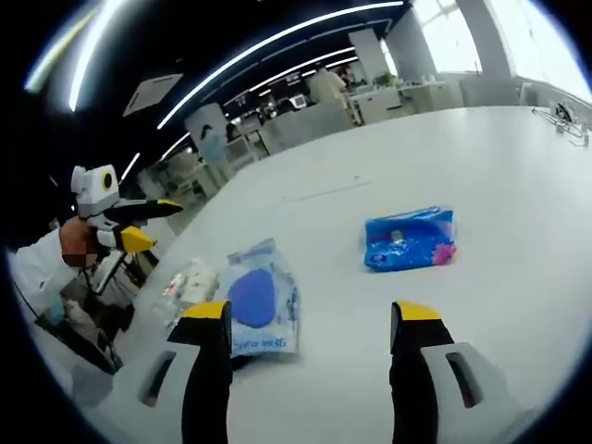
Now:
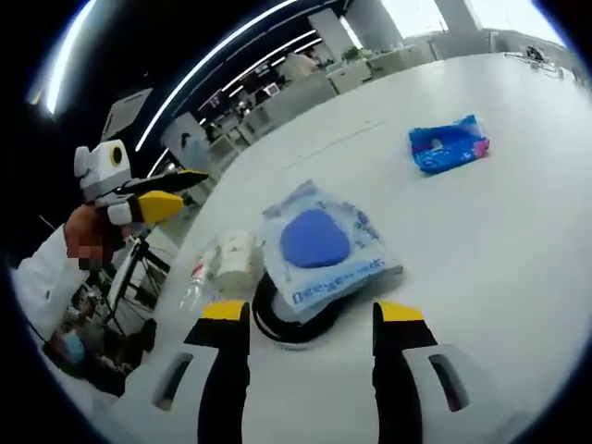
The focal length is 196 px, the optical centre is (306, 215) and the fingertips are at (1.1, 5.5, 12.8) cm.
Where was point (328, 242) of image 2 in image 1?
[260, 307]
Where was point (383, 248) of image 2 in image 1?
[292, 331]
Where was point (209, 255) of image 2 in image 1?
[178, 281]
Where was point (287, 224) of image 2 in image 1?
[240, 276]
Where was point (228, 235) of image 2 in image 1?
[195, 270]
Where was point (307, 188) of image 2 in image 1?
[267, 246]
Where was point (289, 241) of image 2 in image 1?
[235, 294]
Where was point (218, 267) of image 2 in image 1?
[183, 294]
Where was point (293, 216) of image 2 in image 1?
[248, 270]
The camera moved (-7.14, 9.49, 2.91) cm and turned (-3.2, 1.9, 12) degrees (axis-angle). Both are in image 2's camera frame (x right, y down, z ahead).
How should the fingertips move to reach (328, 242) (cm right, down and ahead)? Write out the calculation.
Same point in image 1: (260, 307)
Lens distortion: too large to triangulate
Estimated depth ≈ 21.6 cm
Right of the camera = (x − centre x) × depth / focal length = (328 − 306) × 21.6 / 196 = 2.4 cm
Down from the camera = (y − centre y) × depth / focal length = (242 − 215) × 21.6 / 196 = 3.0 cm
Offset = (right, down, depth) − fingertips = (2.4, 3.0, 21.6) − (1.1, 5.5, 12.8) = (1.3, -2.5, 8.8) cm
Between the fingers? no
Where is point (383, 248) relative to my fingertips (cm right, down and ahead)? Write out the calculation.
Same point in image 1: (292, 331)
Lens distortion: large, but it has little effect on this depth
Corrected for the turn = (292, 331) rotated by (3.2, -1.9, -12) degrees = (309, 318)
Parallax in x = 309 − 383 = -74 px
Pixels from centre = 309 − 306 = 3 px
Depth = (focal length × move right − pixels from centre × move ahead) / parallax = (196 × (-7.14) − 3 × 2.91) / (-74) = (-1399.44 − 8.73) / (-74) = -1408.17 / (-74) = 19.0 cm
Right of the camera ≈ 7.9 cm
Down from the camera ≈ 3.4 cm
Offset = (right, down, depth) − fingertips = (7.9, 3.4, 19.0) − (1.1, 5.5, 12.8) = (6.8, -2.1, 6.2) cm
Between the fingers? no
